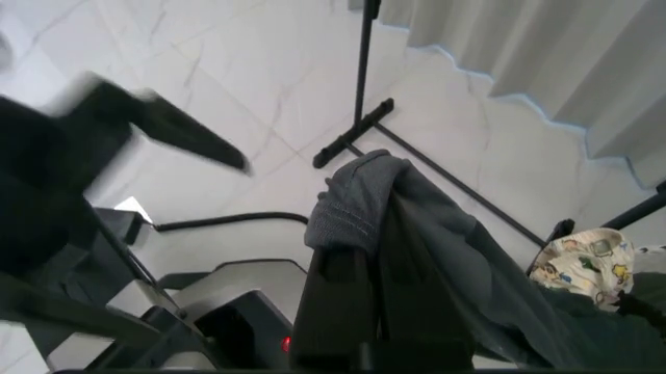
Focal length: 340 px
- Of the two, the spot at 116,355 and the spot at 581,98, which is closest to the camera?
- the spot at 116,355
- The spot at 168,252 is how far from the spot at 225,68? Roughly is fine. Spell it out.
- seventy-nine centimetres
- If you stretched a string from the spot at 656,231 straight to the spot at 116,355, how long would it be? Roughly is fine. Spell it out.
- one hundred forty-five centimetres
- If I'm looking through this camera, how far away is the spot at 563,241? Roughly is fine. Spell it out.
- fifty-six centimetres
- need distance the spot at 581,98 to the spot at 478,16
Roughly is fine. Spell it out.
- forty-six centimetres
